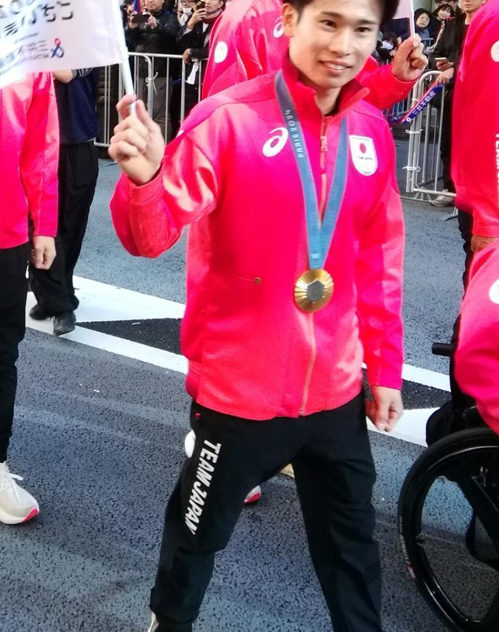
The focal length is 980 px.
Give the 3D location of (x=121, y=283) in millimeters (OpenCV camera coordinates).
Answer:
(-821, -209, 6254)

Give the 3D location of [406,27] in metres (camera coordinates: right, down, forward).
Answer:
(0.56, -1.03, 3.48)

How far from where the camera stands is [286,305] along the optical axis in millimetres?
2133

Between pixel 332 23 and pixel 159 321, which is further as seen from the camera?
pixel 159 321

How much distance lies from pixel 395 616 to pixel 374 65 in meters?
1.88

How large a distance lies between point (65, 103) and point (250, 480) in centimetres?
346

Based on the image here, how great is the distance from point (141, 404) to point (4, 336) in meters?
1.23

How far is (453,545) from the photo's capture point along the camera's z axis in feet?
10.8

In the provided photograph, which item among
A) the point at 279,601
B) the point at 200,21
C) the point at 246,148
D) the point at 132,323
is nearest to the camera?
the point at 246,148

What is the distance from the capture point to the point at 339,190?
2.13 meters

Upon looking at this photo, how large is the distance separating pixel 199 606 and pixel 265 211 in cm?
100

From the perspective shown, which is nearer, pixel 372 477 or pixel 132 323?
pixel 372 477

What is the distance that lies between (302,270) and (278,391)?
0.27 m

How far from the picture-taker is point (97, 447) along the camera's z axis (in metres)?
3.94

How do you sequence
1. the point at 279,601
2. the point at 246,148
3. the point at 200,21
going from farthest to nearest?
the point at 200,21 → the point at 279,601 → the point at 246,148

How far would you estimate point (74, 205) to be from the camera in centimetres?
536

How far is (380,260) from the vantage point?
2329 mm

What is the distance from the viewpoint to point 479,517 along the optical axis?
8.65 feet

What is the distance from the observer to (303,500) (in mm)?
2379

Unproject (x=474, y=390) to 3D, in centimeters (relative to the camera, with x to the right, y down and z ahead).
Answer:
(55, 18, 242)

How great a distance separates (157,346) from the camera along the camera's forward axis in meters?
5.12

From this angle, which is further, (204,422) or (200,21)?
(200,21)

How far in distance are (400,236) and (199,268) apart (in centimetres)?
50
